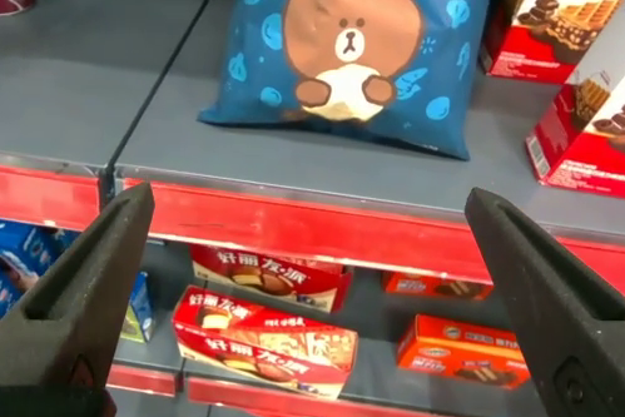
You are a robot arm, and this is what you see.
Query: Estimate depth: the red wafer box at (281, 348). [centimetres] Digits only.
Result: 52.8
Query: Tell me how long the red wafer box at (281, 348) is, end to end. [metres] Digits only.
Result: 0.244
